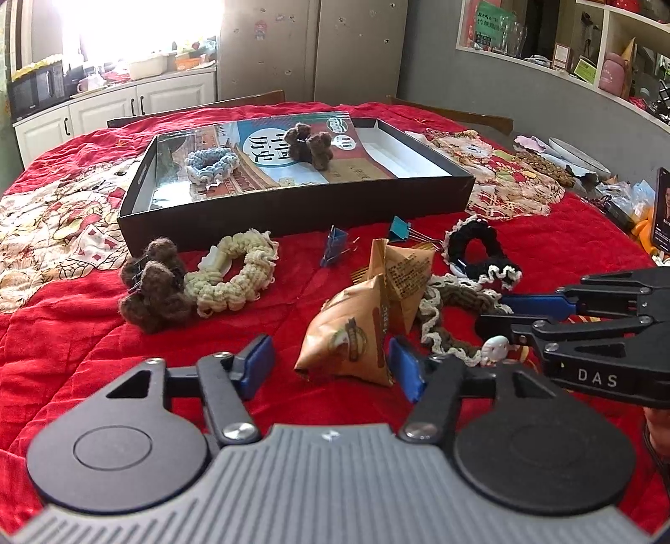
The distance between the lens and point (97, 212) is 25 centimeters.
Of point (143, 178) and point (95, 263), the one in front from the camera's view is point (95, 263).
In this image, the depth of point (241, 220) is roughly 22 centimeters.
